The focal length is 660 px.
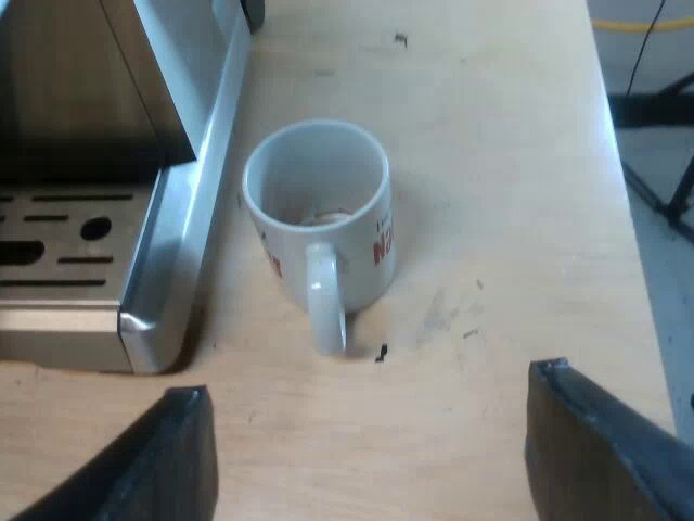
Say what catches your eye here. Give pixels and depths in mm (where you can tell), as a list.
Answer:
- pale wooden bench [510,195]: 462 mm
- white mug [320,217]
- drip tray [87,250]: 395 mm

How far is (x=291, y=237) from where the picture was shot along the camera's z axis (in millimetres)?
351

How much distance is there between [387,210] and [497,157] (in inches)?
5.75

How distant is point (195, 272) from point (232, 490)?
0.435 ft

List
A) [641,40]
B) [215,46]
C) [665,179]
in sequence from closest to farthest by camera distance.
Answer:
[215,46] < [641,40] < [665,179]

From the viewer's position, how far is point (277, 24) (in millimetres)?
585

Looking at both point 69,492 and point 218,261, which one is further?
point 218,261

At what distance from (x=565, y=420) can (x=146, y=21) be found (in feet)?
1.12

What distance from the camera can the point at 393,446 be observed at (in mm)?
374

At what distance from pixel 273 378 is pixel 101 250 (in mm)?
127

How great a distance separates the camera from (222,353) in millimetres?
414

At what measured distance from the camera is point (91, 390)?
1.339 feet

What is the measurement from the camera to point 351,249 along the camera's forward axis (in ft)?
1.19

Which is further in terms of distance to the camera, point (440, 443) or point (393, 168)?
point (393, 168)

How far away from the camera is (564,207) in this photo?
45.3 centimetres

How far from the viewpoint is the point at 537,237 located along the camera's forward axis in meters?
0.44

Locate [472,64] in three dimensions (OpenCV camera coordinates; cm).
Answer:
(9.3, -16.8, 53.8)

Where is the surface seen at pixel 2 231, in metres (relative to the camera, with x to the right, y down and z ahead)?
(-0.217, -0.025, 0.409)
